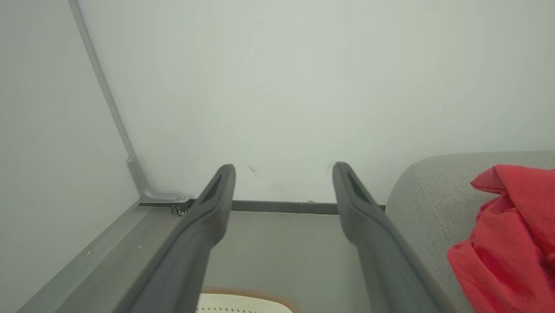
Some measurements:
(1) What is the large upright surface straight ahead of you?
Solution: A plain white wall.
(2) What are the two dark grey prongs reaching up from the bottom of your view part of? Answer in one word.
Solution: Gripper
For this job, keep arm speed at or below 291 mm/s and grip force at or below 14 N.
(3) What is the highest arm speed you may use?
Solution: The highest arm speed I may use is 291 mm/s.
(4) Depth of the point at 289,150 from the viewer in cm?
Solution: 82.0
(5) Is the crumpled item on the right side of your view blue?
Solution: No, it's red.
